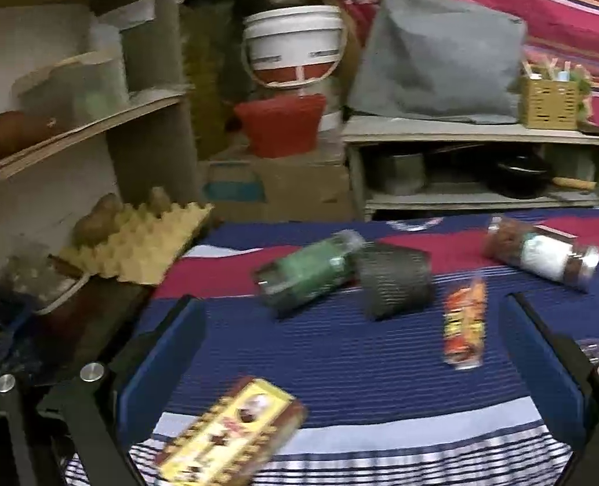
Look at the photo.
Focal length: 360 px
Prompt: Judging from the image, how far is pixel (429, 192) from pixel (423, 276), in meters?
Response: Approximately 0.673 m.

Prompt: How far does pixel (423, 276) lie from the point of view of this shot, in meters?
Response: Approximately 0.343 m.

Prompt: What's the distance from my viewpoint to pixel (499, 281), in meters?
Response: Approximately 0.372 m.

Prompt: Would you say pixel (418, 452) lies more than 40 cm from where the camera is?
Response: No.

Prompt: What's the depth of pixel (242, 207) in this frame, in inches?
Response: Approximately 32.7 in.

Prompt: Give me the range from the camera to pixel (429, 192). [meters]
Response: Approximately 0.948 m.

